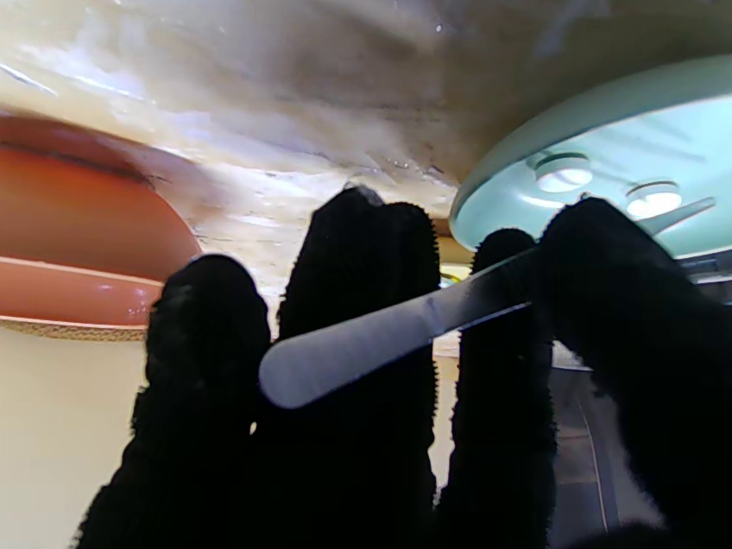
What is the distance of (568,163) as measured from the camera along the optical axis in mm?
124

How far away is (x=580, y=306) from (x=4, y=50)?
12.2 centimetres

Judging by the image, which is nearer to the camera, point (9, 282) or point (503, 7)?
point (503, 7)

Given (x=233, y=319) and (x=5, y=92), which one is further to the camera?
(x=5, y=92)

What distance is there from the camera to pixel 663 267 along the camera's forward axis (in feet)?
0.225

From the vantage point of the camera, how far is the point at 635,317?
0.065 m

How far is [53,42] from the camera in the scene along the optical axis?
9.6 centimetres

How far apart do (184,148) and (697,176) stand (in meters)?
0.147

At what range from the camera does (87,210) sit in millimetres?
123

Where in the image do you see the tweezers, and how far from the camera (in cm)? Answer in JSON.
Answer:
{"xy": [395, 327], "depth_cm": 7.8}

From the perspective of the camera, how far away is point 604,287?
6.9 centimetres

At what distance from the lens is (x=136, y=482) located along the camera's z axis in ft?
0.231

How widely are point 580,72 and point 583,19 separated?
0.015m

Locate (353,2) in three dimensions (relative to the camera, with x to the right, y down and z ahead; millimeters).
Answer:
(-2, -50, 85)

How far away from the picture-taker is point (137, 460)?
2.82 inches

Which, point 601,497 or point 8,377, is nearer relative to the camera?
point 8,377

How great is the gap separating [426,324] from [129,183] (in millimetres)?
109

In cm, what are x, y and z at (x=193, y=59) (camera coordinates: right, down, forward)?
(-3.7, -4.6, 10.0)
